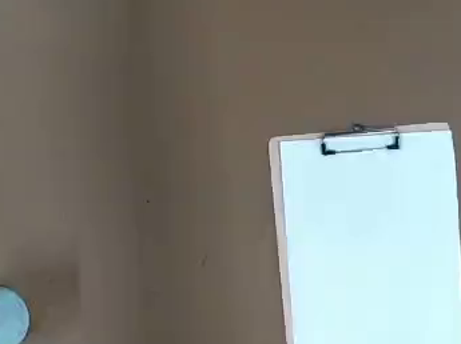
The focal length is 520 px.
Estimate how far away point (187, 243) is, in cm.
63.7
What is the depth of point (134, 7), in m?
0.64
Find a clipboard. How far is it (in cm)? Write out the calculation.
Location: (365, 199)
Edge pixels: (279, 260), (460, 245)
Span in the image = sqrt((460 - 279)**2 + (260 - 245)**2) = 182 px
True span ~ 22.2 cm
Distance from the camera = focal length * true span / span in the image = 520 * 22.2 / 182 = 63.4 cm
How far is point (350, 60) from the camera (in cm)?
63.8
